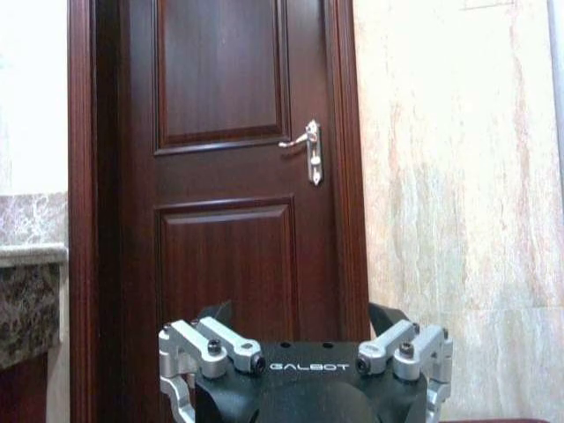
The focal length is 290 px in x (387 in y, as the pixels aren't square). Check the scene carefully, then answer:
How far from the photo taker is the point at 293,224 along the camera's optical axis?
864 millimetres

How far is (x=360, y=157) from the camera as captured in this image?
75.1cm

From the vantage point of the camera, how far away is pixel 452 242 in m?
0.733

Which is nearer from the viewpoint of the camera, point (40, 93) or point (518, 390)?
point (518, 390)

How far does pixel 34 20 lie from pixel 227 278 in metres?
0.817

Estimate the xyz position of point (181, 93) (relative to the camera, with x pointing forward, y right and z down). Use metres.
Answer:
(0.912, -0.337, -0.292)

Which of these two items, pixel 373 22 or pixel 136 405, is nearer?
pixel 373 22

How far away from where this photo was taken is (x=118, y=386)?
85.1cm

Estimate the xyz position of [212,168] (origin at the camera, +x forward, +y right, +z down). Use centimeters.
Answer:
(89.1, -23.2, -11.0)

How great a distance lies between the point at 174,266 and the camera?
2.894 ft

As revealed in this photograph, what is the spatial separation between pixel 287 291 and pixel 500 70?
2.384ft

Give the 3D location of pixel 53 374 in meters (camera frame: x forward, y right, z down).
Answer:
(0.781, -0.643, 0.325)

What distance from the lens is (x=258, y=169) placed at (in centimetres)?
88.1

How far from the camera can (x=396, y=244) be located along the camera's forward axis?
2.442ft

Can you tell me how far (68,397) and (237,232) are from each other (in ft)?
1.860

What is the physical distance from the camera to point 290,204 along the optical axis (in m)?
0.868

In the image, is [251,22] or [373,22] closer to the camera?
[373,22]

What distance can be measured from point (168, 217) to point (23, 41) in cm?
57.4

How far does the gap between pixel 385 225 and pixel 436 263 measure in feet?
0.479

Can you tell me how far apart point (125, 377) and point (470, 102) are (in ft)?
3.758

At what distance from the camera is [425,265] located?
0.735 m
